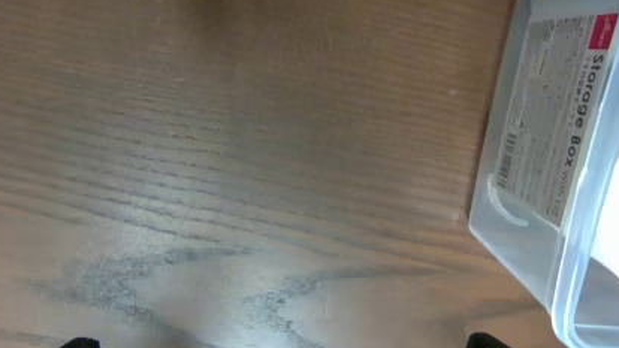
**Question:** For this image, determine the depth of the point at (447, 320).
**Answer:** 296 millimeters

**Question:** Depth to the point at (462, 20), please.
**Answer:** 250 millimeters

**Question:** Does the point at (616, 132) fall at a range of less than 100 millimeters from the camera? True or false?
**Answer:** False

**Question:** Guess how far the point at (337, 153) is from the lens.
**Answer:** 256 millimeters

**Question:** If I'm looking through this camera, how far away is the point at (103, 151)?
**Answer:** 235 millimeters

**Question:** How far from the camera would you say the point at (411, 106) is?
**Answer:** 257 millimeters

